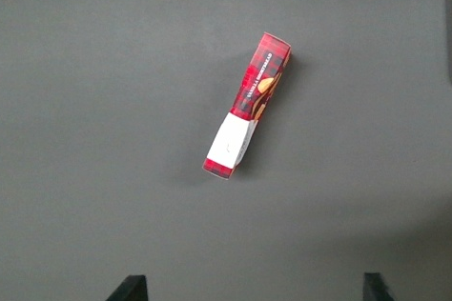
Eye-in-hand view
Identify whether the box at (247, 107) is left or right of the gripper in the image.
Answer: left
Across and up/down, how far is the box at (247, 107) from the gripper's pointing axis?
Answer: left 3.1 centimeters, up 6.4 centimeters
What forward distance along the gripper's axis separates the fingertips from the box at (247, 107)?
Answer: 36.2 centimeters
